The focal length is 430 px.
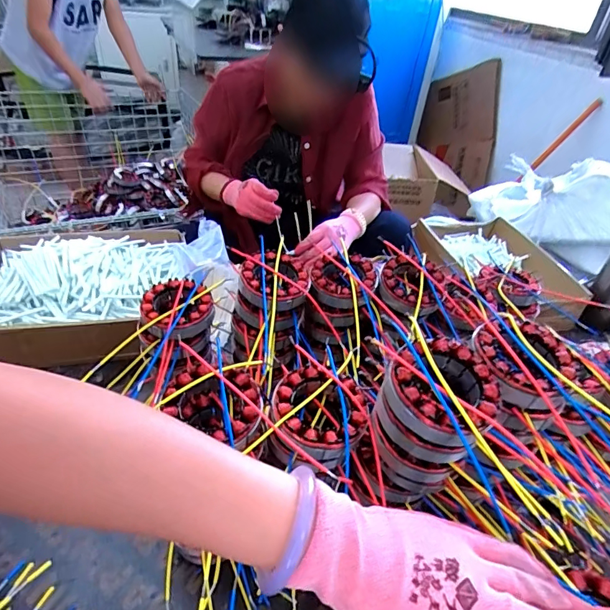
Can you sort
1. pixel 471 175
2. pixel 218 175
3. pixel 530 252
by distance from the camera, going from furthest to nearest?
pixel 471 175 → pixel 218 175 → pixel 530 252

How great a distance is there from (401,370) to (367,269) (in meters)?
0.243

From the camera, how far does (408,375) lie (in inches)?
13.20

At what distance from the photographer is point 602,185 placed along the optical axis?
0.954 m

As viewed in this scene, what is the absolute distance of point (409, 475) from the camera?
37.3cm

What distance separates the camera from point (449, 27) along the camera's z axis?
6.260 feet

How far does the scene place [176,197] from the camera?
157.7 cm

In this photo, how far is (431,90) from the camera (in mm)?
2047

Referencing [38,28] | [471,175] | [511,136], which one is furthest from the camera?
[471,175]

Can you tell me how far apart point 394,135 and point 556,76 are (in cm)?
76.8

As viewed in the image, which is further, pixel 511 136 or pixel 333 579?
pixel 511 136

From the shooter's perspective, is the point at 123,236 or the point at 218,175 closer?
the point at 123,236

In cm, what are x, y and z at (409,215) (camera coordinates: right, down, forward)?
(39.7, -34.2, 163.9)

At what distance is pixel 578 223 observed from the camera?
0.969 metres

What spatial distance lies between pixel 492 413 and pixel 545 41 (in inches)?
70.56

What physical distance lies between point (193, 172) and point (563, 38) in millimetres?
1418

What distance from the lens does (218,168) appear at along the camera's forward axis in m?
1.022

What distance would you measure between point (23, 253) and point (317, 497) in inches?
26.92

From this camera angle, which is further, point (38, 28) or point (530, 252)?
point (38, 28)

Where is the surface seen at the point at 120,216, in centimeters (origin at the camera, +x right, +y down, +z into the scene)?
(-61.8, -29.7, 144.3)

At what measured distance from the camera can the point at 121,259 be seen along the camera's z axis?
2.386 feet

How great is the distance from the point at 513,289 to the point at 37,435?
587mm

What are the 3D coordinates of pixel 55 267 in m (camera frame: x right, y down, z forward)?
(-0.389, -0.058, 0.670)
